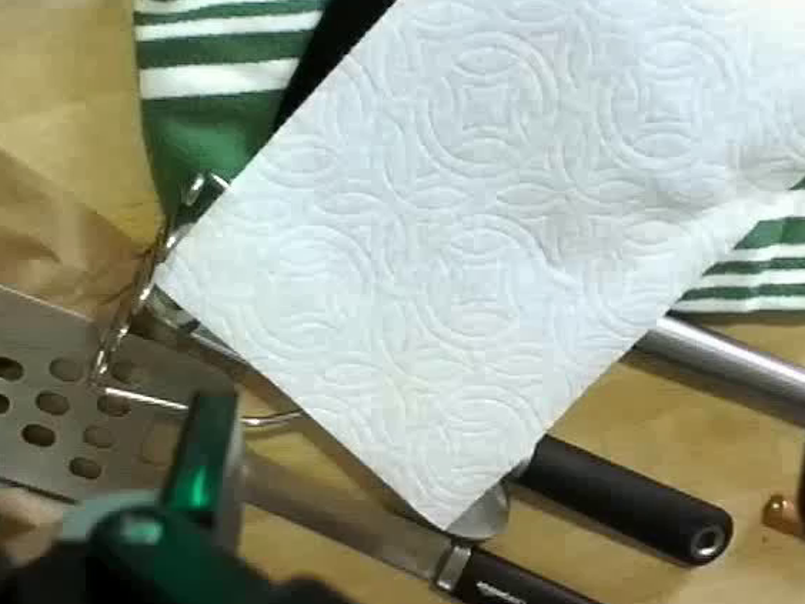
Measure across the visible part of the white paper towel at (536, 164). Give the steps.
Physical size ~ 17.4 cm
Edge pixels: (389, 10), (670, 304)
Size in pixels = sqrt((670 - 389)**2 + (304 - 10)**2) = 407 px
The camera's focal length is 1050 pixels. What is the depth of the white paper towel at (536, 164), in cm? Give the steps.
Depth = focal length * physical size / size in pixels = 1050 * 17.4 / 407 = 44.9 cm
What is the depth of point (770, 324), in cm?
48.5
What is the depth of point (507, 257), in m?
0.442
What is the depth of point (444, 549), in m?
0.502
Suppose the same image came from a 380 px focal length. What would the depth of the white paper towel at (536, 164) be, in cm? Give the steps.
Depth = focal length * physical size / size in pixels = 380 * 17.4 / 407 = 16.2 cm
